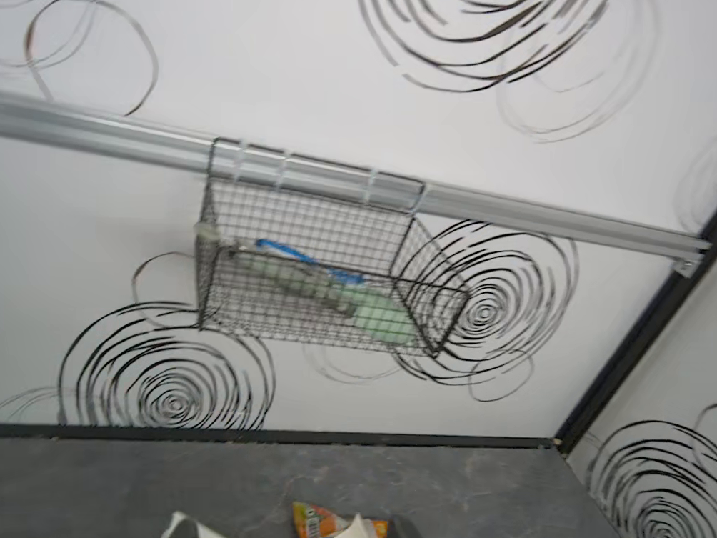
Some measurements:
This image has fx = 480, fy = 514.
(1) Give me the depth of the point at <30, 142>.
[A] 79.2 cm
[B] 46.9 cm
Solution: B
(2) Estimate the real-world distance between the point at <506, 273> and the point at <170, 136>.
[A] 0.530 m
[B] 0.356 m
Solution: A
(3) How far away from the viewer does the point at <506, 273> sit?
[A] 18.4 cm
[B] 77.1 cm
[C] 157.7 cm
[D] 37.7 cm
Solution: B
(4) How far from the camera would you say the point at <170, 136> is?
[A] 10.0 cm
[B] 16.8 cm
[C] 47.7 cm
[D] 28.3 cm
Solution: C
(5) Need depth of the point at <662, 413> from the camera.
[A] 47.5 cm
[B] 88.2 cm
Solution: B
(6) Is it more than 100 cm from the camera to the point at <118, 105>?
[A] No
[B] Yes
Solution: A
